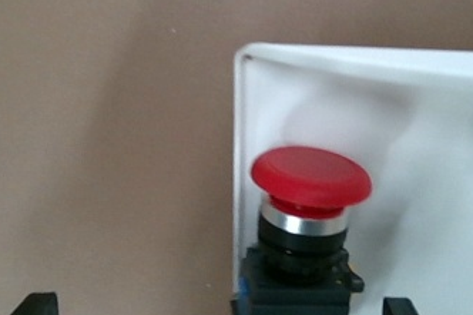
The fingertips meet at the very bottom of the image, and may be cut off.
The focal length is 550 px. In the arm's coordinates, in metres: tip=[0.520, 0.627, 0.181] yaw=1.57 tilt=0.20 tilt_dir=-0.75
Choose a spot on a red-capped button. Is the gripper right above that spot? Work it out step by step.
Red-capped button: at (307, 180)
Where the gripper would land: (237, 272)
Gap right in the image ~ 0.023 m
Gap up in the image ~ 0.038 m
Image right, in the arm's axes = (cos(yaw), sin(yaw)) = (cos(1.57), sin(1.57)) = (0.001, 1.000)
Image up, in the arm's axes = (-sin(yaw), cos(yaw)) = (-1.000, 0.001)
Move = gap right * image right + gap up * image up = 0.023 * (0.001, 1.000) + 0.038 * (-1.000, 0.001) = (-0.038, 0.023) m
Target = tip + move = (0.520, 0.627) + (-0.038, 0.023) = (0.482, 0.650) m
Length of the move = sqrt((-0.038)**2 + 0.023**2) = 0.044 m
Lined up (within 0.02 m)? 0.044 >= 0.02, so no
